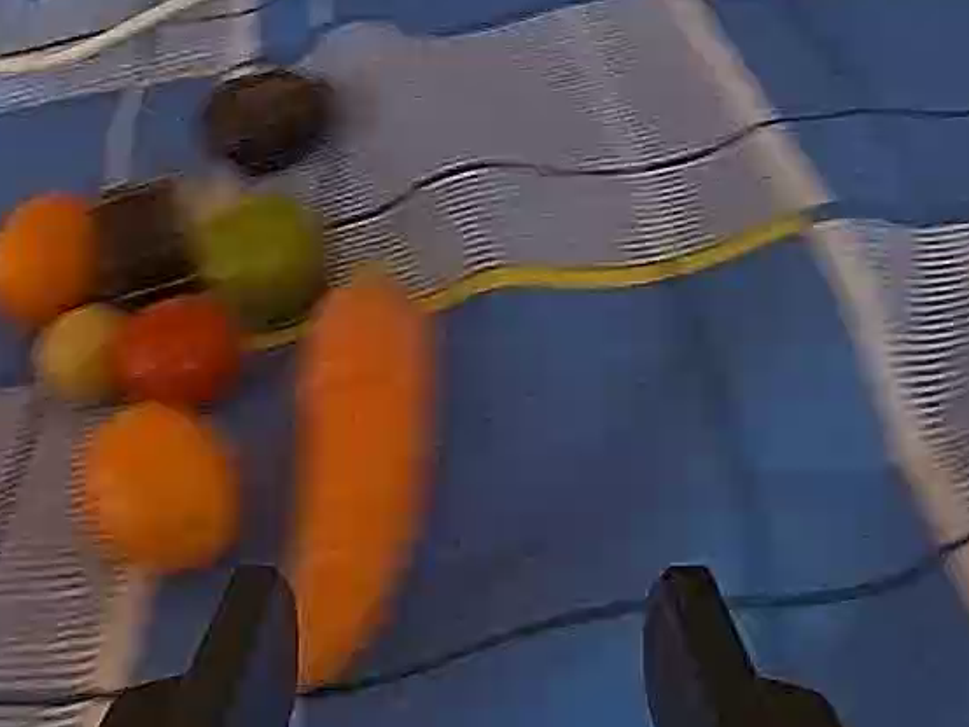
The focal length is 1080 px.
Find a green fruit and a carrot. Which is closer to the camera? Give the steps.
Green fruit: pixel (259, 256), depth ≈ 26.9 cm
Carrot: pixel (361, 484), depth ≈ 21.1 cm
Depths: 21.1 < 26.9
Closer: carrot
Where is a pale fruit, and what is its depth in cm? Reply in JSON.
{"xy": [77, 348], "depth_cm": 26.1}
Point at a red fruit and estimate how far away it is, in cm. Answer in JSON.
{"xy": [175, 353], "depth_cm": 25.4}
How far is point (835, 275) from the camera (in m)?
0.257
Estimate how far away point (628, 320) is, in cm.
25.8
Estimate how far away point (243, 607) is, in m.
0.106
